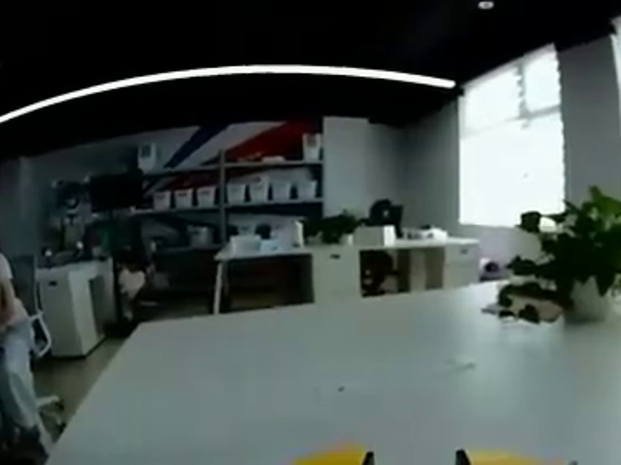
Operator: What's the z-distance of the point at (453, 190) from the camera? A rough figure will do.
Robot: 440 cm
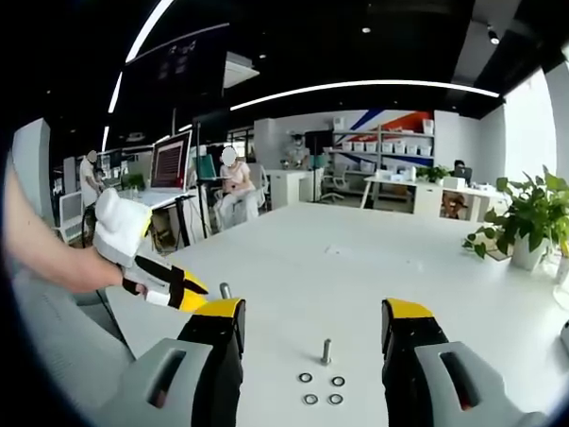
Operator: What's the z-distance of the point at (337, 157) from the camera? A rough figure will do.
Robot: 592 cm
